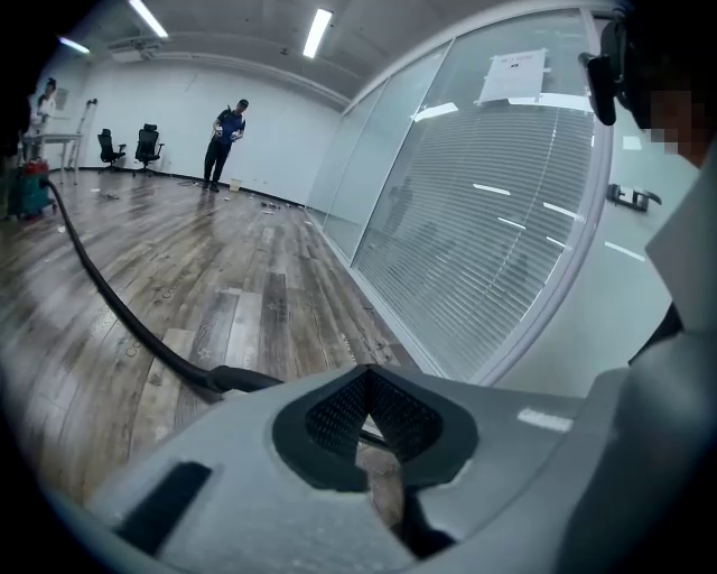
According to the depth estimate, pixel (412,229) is 33.9 in from the camera.
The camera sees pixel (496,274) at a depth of 19.7 in.
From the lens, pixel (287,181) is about 137.5 in away.
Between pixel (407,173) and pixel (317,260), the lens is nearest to pixel (407,173).
